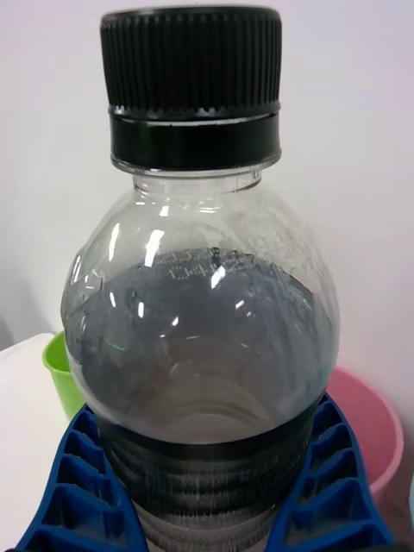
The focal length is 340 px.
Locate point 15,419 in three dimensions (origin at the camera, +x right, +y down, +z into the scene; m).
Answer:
(-0.373, 0.280, 0.664)

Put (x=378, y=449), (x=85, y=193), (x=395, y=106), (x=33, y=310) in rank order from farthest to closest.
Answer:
(x=33, y=310), (x=85, y=193), (x=378, y=449), (x=395, y=106)

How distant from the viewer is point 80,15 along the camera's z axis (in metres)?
0.42

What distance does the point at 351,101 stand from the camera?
0.26 metres

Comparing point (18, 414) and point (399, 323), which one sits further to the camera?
point (18, 414)

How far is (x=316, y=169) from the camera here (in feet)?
0.98

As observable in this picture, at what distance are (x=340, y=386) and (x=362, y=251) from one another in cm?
13.8

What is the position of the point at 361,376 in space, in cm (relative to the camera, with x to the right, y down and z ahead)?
(16.1, 10.0, 34.3)

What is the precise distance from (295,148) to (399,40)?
10.3cm

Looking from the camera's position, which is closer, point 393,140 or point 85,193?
point 393,140

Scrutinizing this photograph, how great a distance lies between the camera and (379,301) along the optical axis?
30.4 centimetres

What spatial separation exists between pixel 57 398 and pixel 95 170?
481 mm

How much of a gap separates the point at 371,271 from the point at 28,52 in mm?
594

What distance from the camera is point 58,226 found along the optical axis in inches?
26.98

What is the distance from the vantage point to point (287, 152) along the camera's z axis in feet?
1.02

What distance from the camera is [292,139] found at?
303 mm

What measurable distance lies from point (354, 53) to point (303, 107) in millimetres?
52

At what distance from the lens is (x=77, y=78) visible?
0.47m

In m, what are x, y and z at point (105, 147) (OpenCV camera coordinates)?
(-0.141, -0.189, 0.487)

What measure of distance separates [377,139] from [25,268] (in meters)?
0.90

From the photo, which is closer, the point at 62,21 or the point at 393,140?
the point at 393,140

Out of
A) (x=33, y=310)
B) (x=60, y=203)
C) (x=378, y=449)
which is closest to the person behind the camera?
(x=378, y=449)

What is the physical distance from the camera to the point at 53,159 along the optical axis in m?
0.60
